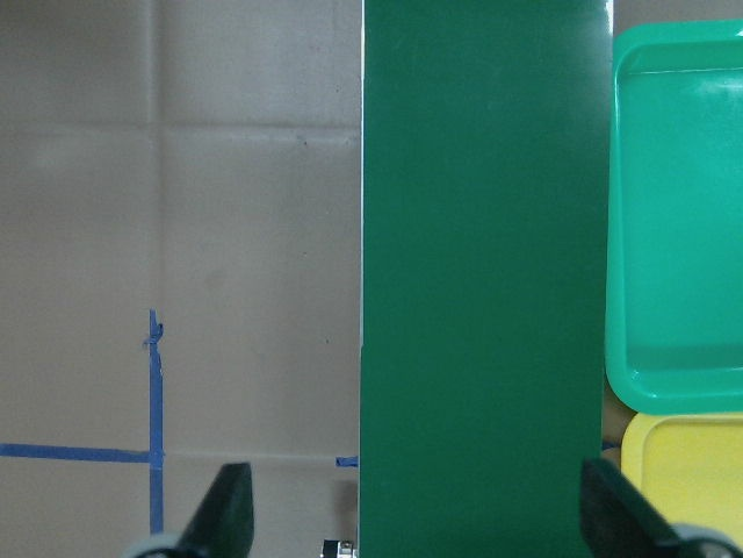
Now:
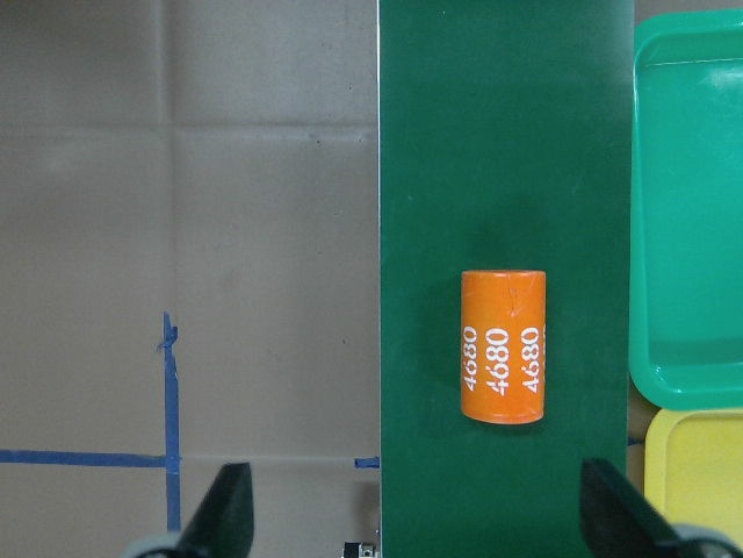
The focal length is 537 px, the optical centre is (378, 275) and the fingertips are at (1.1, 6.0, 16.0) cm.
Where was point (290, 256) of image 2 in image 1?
[276, 255]
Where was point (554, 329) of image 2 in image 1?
[531, 334]
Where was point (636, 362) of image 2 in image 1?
[613, 364]
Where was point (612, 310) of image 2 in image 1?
[588, 315]
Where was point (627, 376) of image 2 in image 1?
[603, 381]
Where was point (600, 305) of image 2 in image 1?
[577, 310]
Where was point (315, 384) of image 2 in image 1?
[297, 383]
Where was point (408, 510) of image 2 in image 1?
[385, 509]
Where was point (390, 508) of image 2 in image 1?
[367, 506]
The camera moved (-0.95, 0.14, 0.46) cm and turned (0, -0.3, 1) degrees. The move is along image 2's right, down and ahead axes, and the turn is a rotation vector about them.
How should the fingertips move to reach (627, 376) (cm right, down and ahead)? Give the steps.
In image 1: (603, 381)
Lens distortion: small
With the camera's turn undone = (603, 381) rotated by (0, 0.3, -1) degrees = (608, 377)
Disparity in x = 608 - 627 = -19 px
Pixels from centre = 608 - 378 = 230 px
Depth = (focal length × move right - pixels from centre × move ahead) / disparity = (537 × (-0.95) - 230 × 0.46) / (-19) = (-510.15 - 105.8) / (-19) = -615.95 / (-19) = 32.4 cm
Right of the camera = (x - centre x) × depth / focal length = (627 - 378) × 32.4 / 537 = 15.0 cm
Down from the camera = (y - centre y) × depth / focal length = (376 - 275) × 32.4 / 537 = 6.1 cm
From the fingertips = (right, down, depth) - fingertips = (15.0, 6.1, 32.4) - (1.1, 6.0, 16.0) = (13.9, 0.1, 16.4) cm
Is that point where the fingertips would close? no
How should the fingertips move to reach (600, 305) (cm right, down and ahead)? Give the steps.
In image 1: (577, 310)
Lens distortion: small
With the camera's turn undone = (577, 310) rotated by (0, 0.3, -1) degrees = (581, 307)
Disparity in x = 581 - 600 = -19 px
Pixels from centre = 581 - 378 = 203 px
Depth = (focal length × move right - pixels from centre × move ahead) / disparity = (537 × (-0.95) - 203 × 0.46) / (-19) = (-510.15 - 93.38) / (-19) = -603.53 / (-19) = 31.8 cm
Right of the camera = (x - centre x) × depth / focal length = (600 - 378) × 31.8 / 537 = 13.1 cm
Down from the camera = (y - centre y) × depth / focal length = (305 - 275) × 31.8 / 537 = 1.8 cm
From the fingertips = (right, down, depth) - fingertips = (13.1, 1.8, 31.8) - (1.1, 6.0, 16.0) = (12.0, -4.2, 15.8) cm
Is that point where the fingertips would close? no
